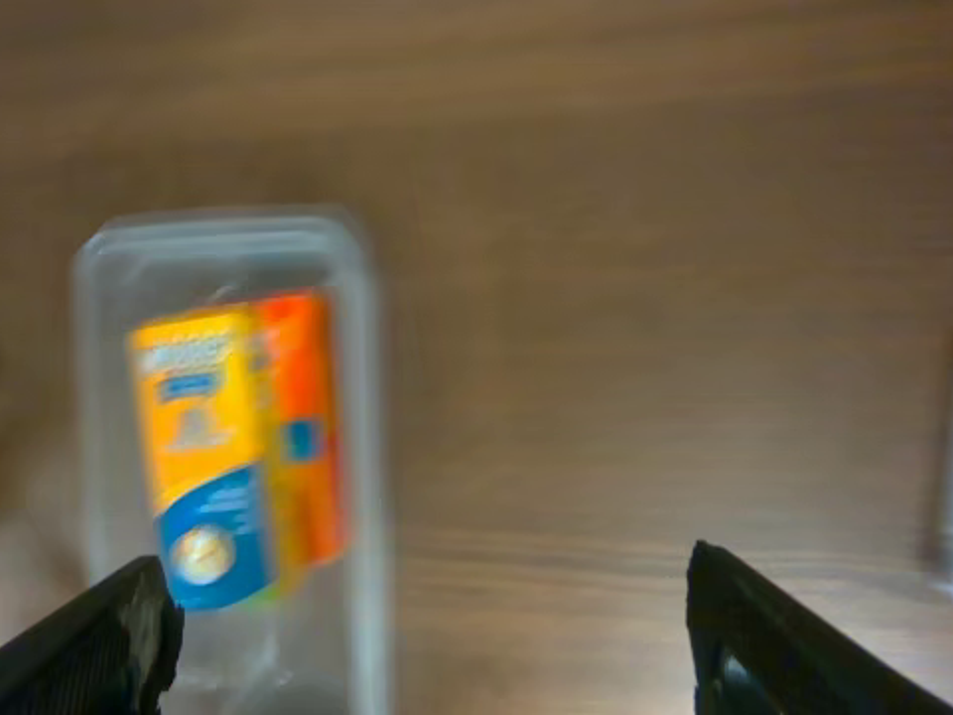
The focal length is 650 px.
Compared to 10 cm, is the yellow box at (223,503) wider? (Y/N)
N
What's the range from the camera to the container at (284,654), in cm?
Roughly 39.4 cm
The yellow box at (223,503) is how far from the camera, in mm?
Roughly 307 mm
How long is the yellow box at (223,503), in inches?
Roughly 5.4 in
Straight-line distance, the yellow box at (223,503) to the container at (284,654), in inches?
Roughly 5.7 in
